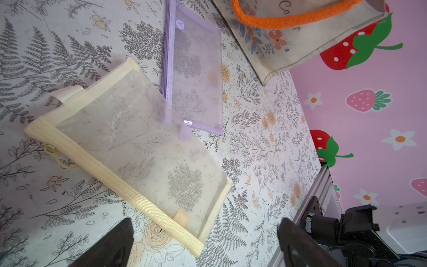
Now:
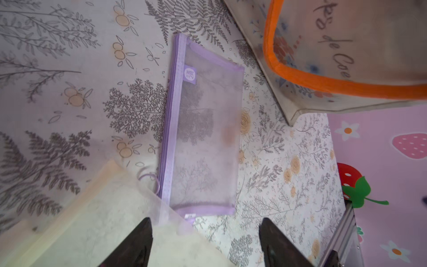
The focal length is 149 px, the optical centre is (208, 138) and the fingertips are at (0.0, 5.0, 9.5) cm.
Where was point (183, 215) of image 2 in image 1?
[183, 120]
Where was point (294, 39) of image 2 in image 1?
[253, 1]
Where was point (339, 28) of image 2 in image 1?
out of view
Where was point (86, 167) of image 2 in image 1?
[109, 70]
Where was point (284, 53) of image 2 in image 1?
[248, 10]
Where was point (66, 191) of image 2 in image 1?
[96, 82]
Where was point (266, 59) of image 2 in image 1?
[235, 11]
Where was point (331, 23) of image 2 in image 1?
out of view
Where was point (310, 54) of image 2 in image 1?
[265, 9]
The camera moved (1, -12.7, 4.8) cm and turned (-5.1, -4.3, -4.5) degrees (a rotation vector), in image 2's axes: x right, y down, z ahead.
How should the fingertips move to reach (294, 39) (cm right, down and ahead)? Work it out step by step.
Same point in image 1: (253, 1)
Lens distortion: small, but non-square pixels can throw off triangulation
Estimated depth ≈ 18.8 cm
Right of the camera ≈ 10.9 cm
Down from the camera ≈ -11.6 cm
Offset = (right, down, depth) - fingertips = (10.9, -11.6, 18.8) - (0.0, 5.0, 9.5) = (10.9, -16.6, 9.3) cm
Between the fingers? no
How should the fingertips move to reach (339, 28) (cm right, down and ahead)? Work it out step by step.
Same point in image 1: out of view, so can't triangulate
Estimated depth ≈ 14.6 cm
Right of the camera ≈ 12.8 cm
Down from the camera ≈ -10.1 cm
Offset = (right, down, depth) - fingertips = (12.8, -10.1, 14.6) - (0.0, 5.0, 9.5) = (12.8, -15.1, 5.1) cm
Between the fingers? no
